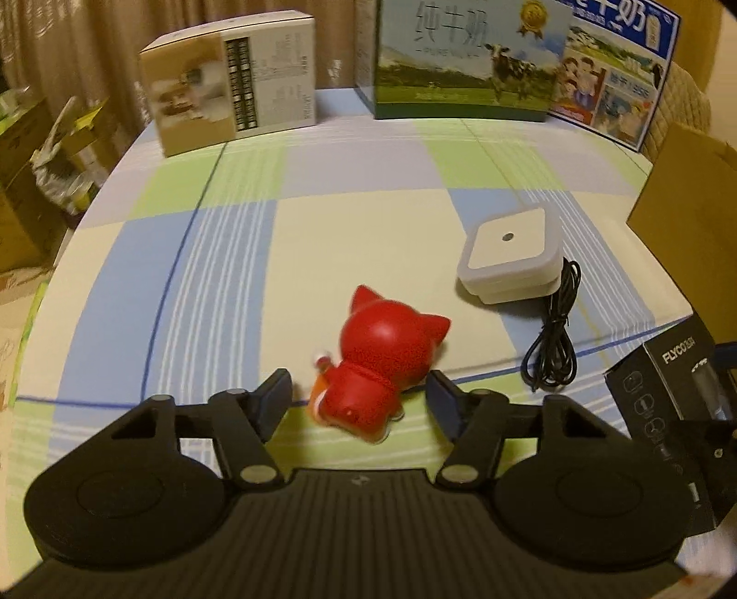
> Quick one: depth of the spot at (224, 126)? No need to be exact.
Approx. 32cm.
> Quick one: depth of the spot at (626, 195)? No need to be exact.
Approx. 31cm.
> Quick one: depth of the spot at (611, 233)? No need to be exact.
Approx. 26cm.
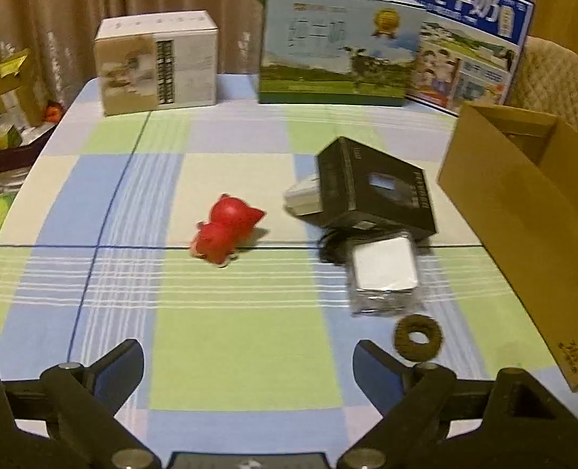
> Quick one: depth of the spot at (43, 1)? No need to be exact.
Approx. 110cm.
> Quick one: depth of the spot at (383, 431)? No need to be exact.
Approx. 7cm.
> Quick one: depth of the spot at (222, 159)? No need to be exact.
Approx. 50cm.
